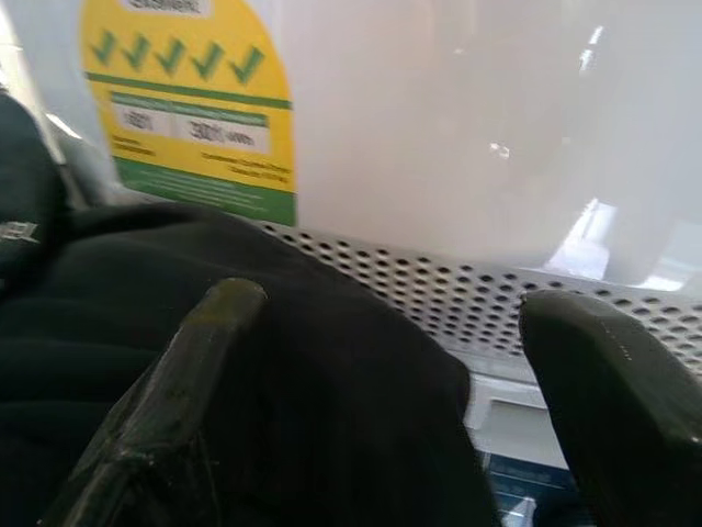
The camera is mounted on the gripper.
Camera distance of the spot at pixel (415,97)?
(A) 19cm
(B) 12cm
=> B
From the camera's point of view, which is nearer: the spot at pixel (301,256) or the spot at pixel (518,75)?
(A) the spot at pixel (301,256)
(B) the spot at pixel (518,75)
=> B
Estimate the distance between the camera and the spot at pixel (344,370).
(A) 17cm
(B) 11cm
(C) 25cm
(D) 38cm
=> B
What's the camera depth reading for the spot at pixel (383,130)?
(A) 21cm
(B) 36cm
(C) 7cm
(D) 13cm
=> D
